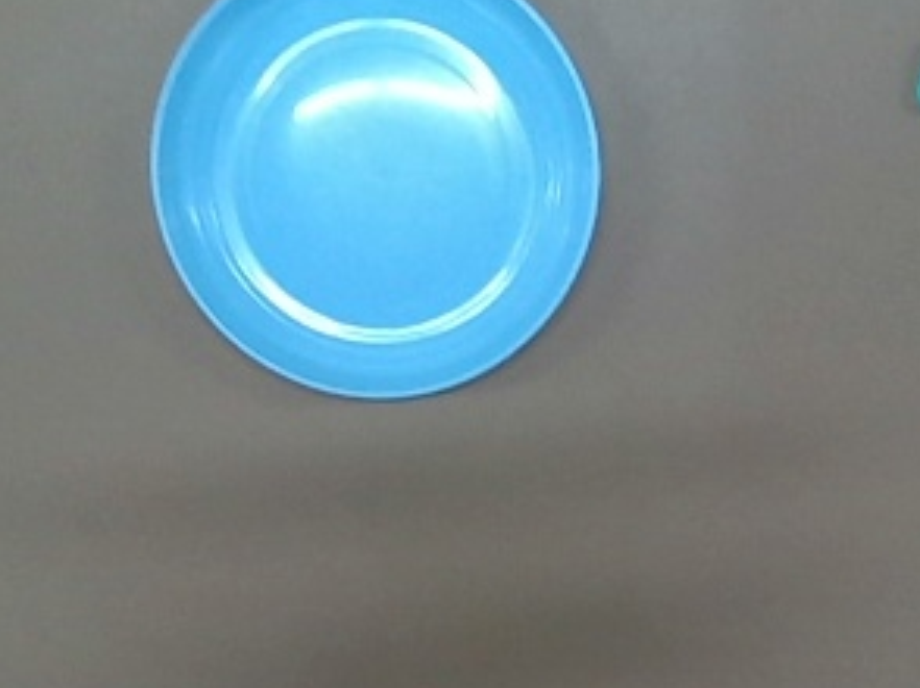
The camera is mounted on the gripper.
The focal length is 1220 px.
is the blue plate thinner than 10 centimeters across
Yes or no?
No.
